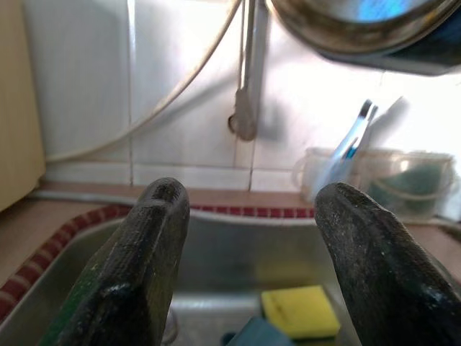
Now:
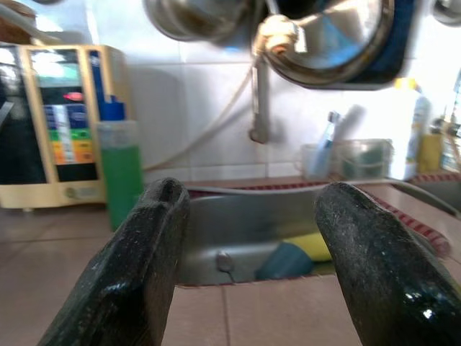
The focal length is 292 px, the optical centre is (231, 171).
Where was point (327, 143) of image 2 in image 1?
[349, 151]
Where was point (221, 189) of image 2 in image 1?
hidden
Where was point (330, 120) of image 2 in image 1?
[362, 115]
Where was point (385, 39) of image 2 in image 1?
out of view
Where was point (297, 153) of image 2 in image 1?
[299, 159]
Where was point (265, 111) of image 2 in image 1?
[257, 88]
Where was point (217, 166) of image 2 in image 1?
[175, 167]
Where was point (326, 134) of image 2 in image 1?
[350, 136]
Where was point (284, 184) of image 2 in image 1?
[275, 207]
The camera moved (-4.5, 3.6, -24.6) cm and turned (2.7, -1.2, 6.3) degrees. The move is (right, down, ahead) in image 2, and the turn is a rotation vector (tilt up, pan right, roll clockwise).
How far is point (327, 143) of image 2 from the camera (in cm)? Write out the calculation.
In image 1: (349, 151)
Lens distortion: small
With the camera's turn undone = (349, 151) rotated by (-2.7, 1.2, -6.3) degrees = (354, 151)
Disparity in x = 354 - 327 = 27 px
Pixels from centre = 354 - 231 = 123 px
Depth = (focal length · move right - pixels from centre · move ahead) / disparity = (292 · (-4.5) - 123 · (-24.6)) / 27 = (-1314 - (-3025.8)) / 27 = 1711.8 / 27 = 63.4 cm
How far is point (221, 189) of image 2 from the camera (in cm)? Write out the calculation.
In image 1: hidden, so can't triangulate
Depth ≈ 63.2 cm
